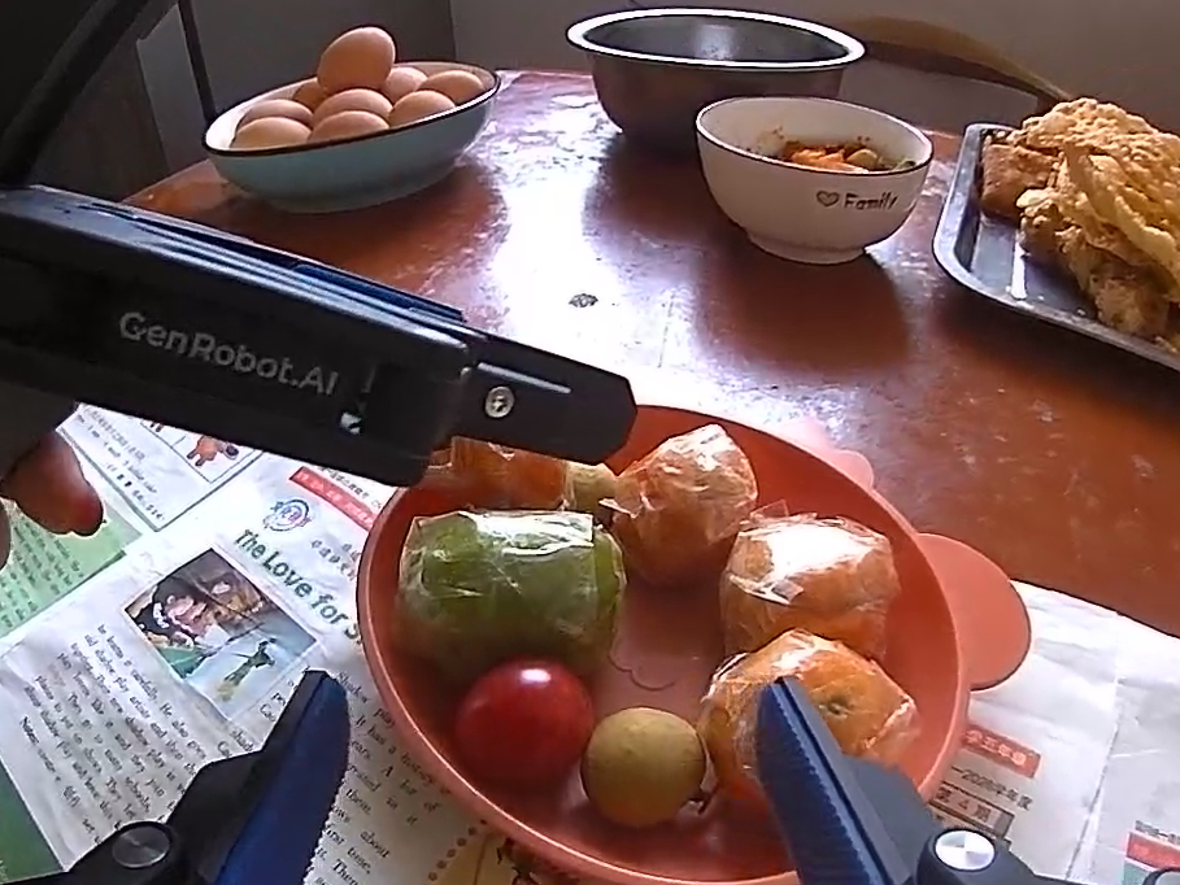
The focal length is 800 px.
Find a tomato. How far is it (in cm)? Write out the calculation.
Position in the image: (523, 719)
Edges: (451, 726), (593, 726)
Span in pixels = 593 − 451 = 142 px
True span ≈ 3.1 cm
Depth = focal length × true span / span in pixels = 800 × 3.1 / 142 = 17.5 cm
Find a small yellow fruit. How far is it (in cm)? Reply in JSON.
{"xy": [644, 764], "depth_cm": 15.9}
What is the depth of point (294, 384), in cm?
9.4
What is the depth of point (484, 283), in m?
0.36
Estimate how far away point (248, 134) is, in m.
0.41
